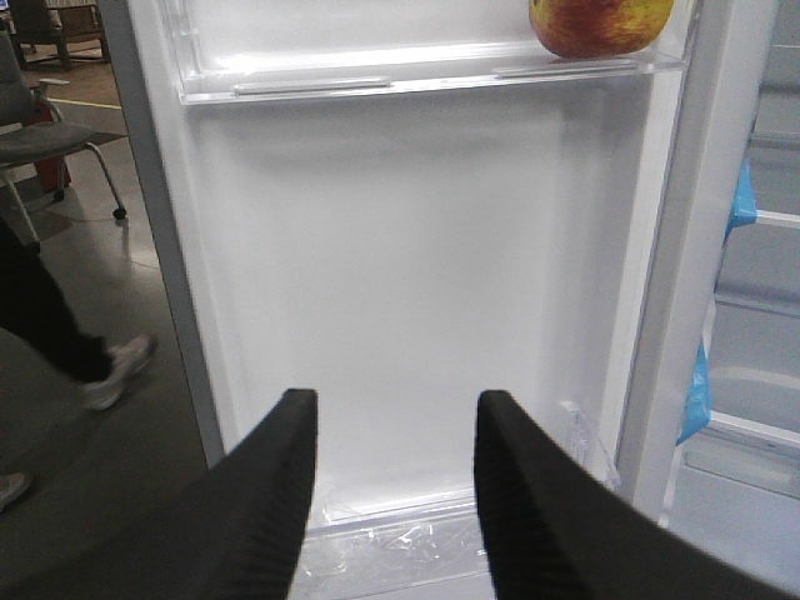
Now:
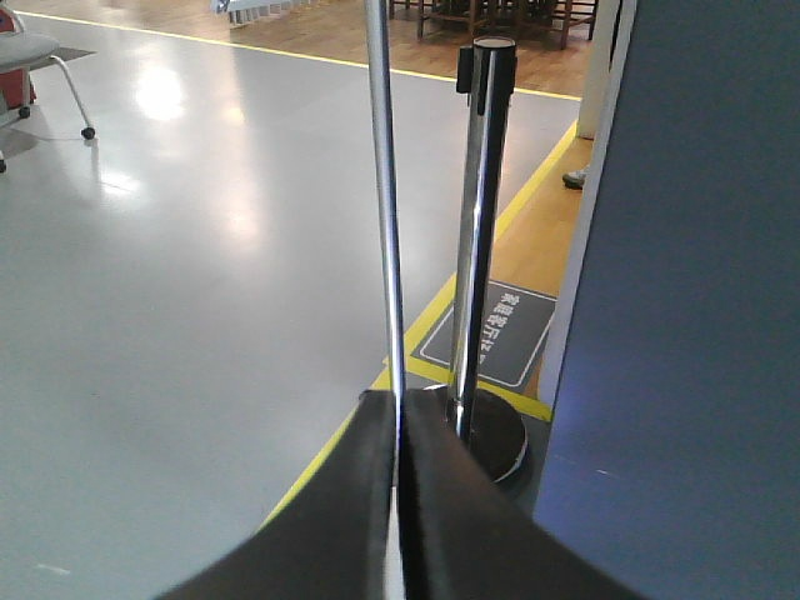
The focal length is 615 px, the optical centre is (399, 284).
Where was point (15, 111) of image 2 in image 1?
[50, 195]
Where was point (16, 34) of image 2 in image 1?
[54, 123]
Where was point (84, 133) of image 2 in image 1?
[115, 213]
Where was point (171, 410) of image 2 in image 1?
hidden
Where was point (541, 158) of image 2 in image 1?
hidden
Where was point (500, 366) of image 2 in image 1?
hidden
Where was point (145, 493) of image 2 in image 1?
hidden
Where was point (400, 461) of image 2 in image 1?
on the gripper
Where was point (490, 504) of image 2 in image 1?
on the gripper
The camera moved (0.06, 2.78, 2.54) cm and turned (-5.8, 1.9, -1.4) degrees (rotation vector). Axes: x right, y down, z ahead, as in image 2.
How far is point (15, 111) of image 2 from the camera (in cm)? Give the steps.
Same point in image 1: (50, 195)
Lens distortion: small
Without the rotation = (50, 195) rotated by (5.8, -1.9, 1.4) degrees = (18, 119)
Disparity in y = 119 - 111 = 8 px, too small to triangulate
Estimated depth ≈ 312.1 cm
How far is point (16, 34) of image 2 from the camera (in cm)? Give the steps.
Same point in image 1: (54, 123)
Lens distortion: small
Without the rotation = (54, 123) rotated by (5.8, -1.9, 1.4) degrees = (19, 41)
Disparity in y = 41 - 34 = 7 px, too small to triangulate
Estimated depth ≈ 274.5 cm
